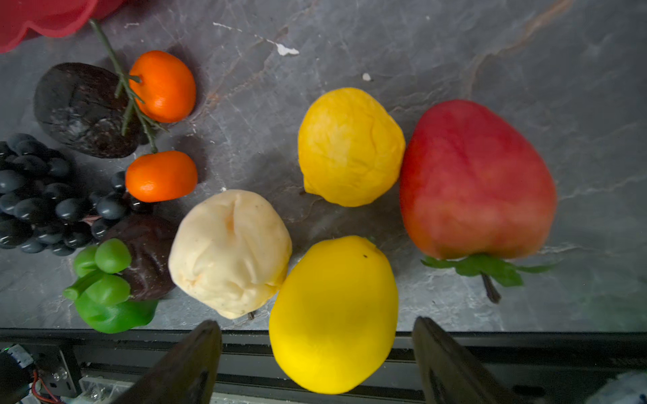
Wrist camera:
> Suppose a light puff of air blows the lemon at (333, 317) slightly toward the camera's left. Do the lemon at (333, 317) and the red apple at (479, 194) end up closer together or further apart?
further apart
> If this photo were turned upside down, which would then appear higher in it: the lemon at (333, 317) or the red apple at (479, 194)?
the lemon
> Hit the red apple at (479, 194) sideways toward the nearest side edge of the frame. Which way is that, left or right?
right
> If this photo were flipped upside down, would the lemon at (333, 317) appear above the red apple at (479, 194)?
yes
